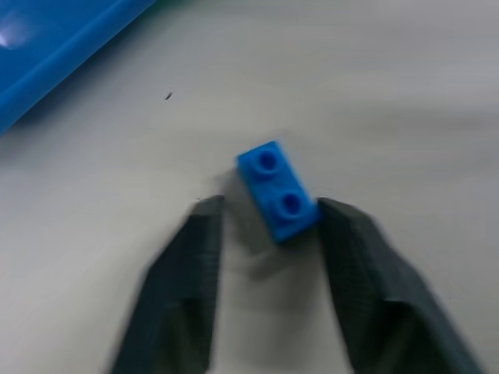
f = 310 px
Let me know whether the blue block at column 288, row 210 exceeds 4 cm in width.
no
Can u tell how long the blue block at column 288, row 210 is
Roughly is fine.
roughly 3 cm
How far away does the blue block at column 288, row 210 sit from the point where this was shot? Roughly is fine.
roughly 10 cm
